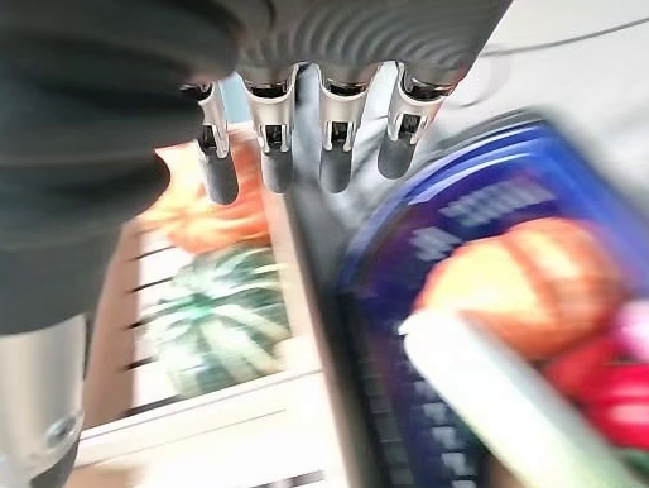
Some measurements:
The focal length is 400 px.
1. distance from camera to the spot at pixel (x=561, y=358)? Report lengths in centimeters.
Depth: 43.7 cm.
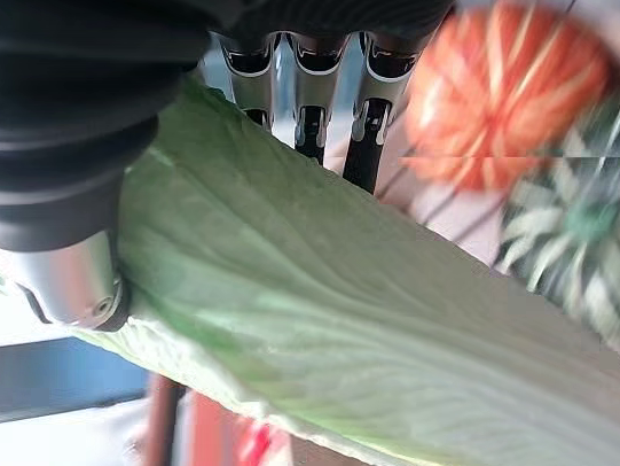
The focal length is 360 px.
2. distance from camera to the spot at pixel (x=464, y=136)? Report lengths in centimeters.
Depth: 51.6 cm.
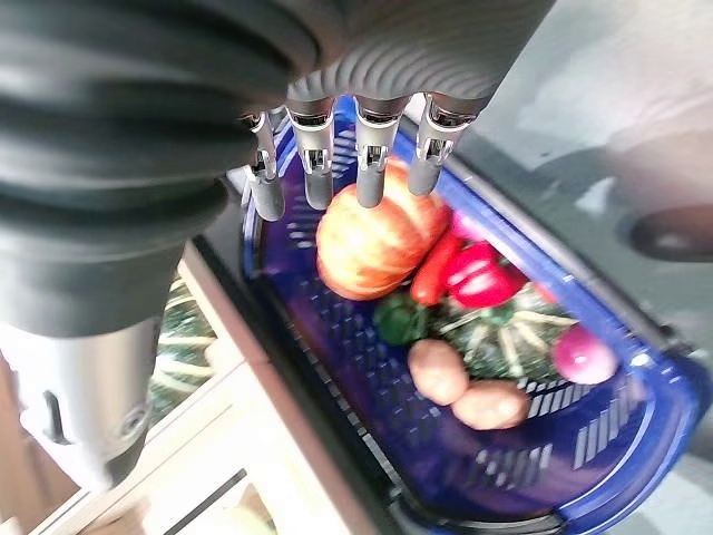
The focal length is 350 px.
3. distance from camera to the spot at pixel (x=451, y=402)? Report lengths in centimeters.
Depth: 49.3 cm.
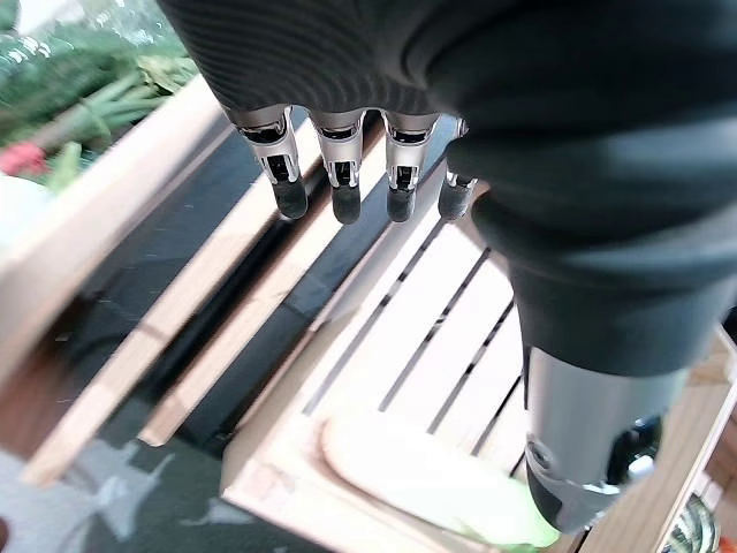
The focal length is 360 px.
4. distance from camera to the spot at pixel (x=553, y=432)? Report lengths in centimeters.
Depth: 8.2 cm.
